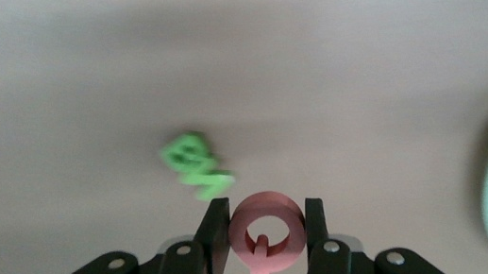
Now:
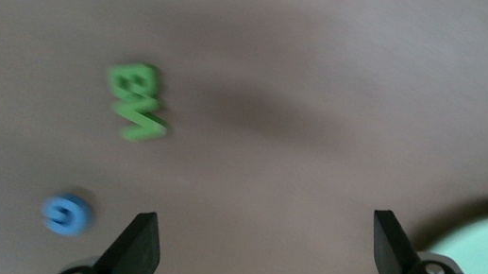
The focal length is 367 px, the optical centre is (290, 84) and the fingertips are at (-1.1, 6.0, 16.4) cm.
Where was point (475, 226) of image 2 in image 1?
out of view
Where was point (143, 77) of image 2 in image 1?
[191, 145]
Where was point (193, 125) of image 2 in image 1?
[252, 162]
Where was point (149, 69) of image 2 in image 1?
[193, 137]
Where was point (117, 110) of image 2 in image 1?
[184, 181]
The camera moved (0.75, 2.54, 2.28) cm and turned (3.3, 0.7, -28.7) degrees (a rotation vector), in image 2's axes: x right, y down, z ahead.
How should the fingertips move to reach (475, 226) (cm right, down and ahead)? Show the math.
Match in image 1: out of view, so can't triangulate
Depth by eye ≈ 25.1 cm
Right of the camera ≈ 12.8 cm
Down from the camera ≈ 9.8 cm
From the fingertips = (right, down, depth) - fingertips = (12.8, 9.8, 25.1) - (-1.1, 6.0, 16.4) = (13.9, 3.8, 8.7) cm
Between the fingers? no
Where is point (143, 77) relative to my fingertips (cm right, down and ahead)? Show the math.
Match in image 1: (191, 145)
Lens distortion: small
Without the rotation = (191, 145) rotated by (-3.3, -0.7, 28.7) degrees = (163, 109)
Disparity in y = 109 - 77 = 32 px
Pixels from centre = 109 - 84 = 25 px
Depth = (focal length × move down - pixels from centre × move ahead) / disparity = (367 × 2.54 - 25 × 2.28) / 32 = (932.18 - 57) / 32 = 875.18 / 32 = 27.3 cm
Right of the camera = (x - centre x) × depth / focal length = (143 - 290) × 27.3 / 367 = -10.9 cm
Down from the camera = (y - centre y) × depth / focal length = (77 - 84) × 27.3 / 367 = -0.5 cm
From the fingertips = (right, down, depth) - fingertips = (-10.9, -0.5, 27.3) - (-1.1, 6.0, 16.4) = (-9.8, -6.5, 10.9) cm
Between the fingers? no
